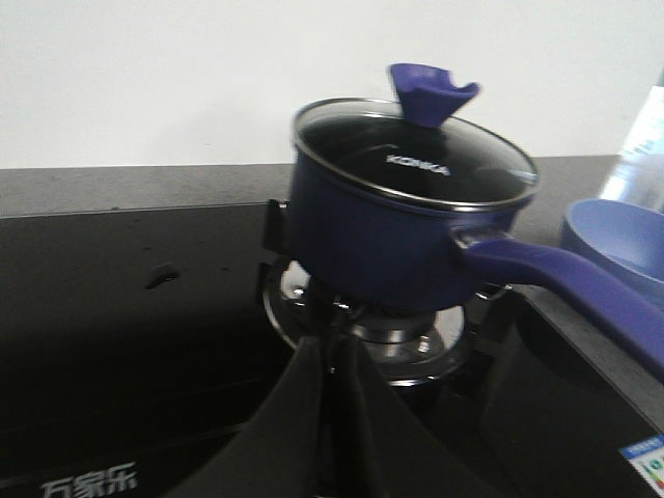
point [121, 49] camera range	49.3 cm
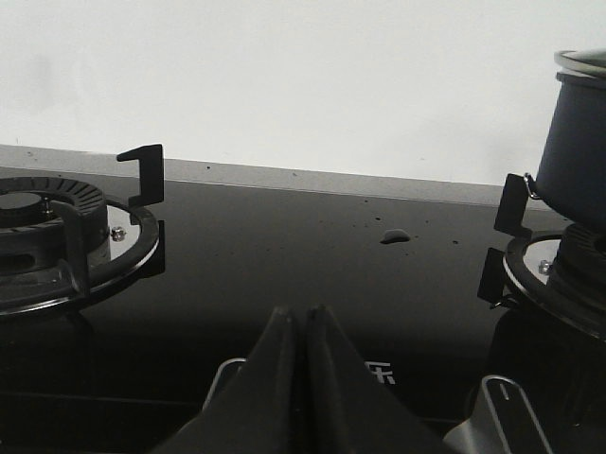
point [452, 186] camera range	55.7 cm
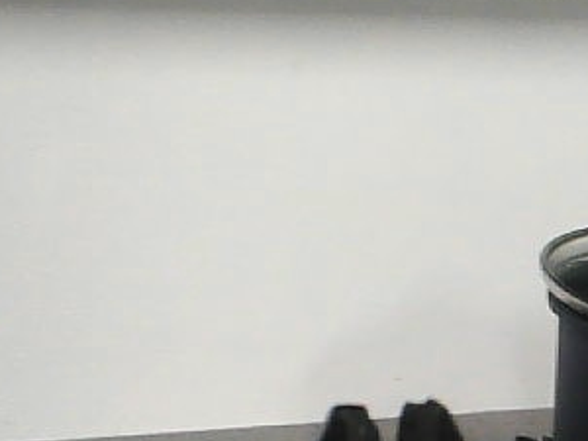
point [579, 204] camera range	61.7 cm
